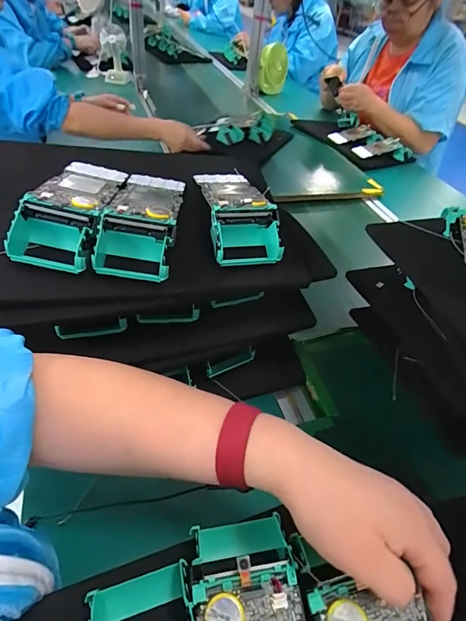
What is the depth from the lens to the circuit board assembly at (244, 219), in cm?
43.5
